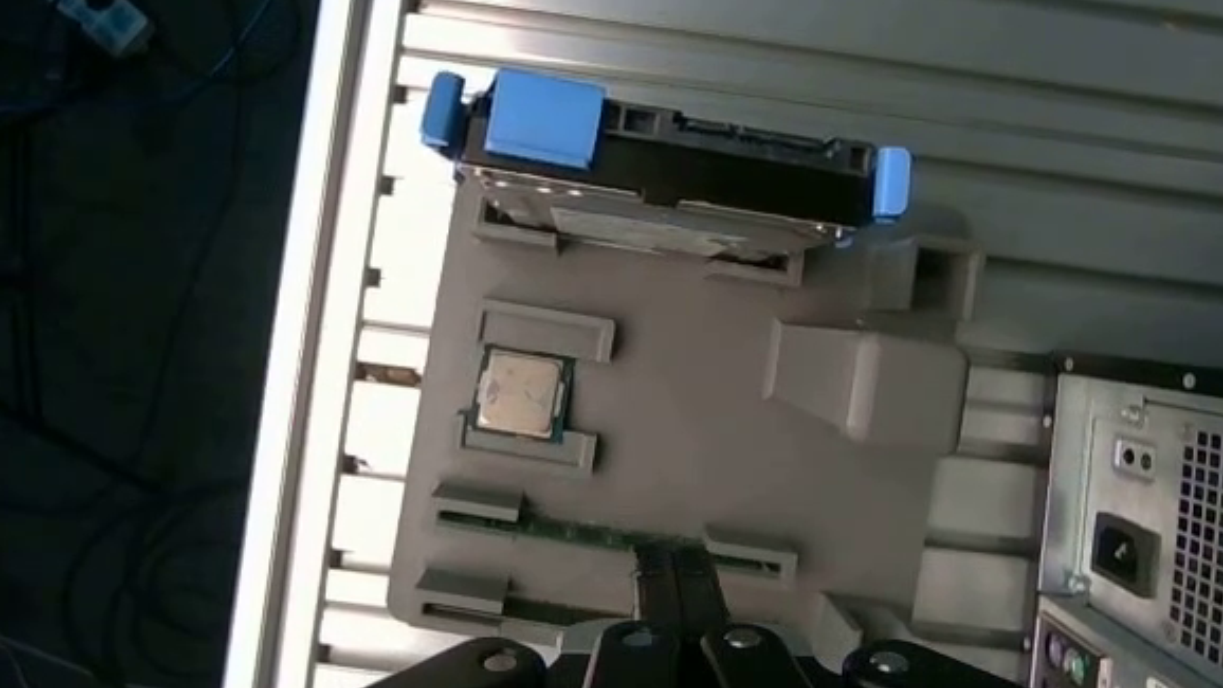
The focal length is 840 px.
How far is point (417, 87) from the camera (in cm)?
36.1
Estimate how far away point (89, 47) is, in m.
1.170
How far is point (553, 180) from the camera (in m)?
0.205
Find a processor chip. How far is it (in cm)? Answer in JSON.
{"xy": [521, 386], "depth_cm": 34.0}
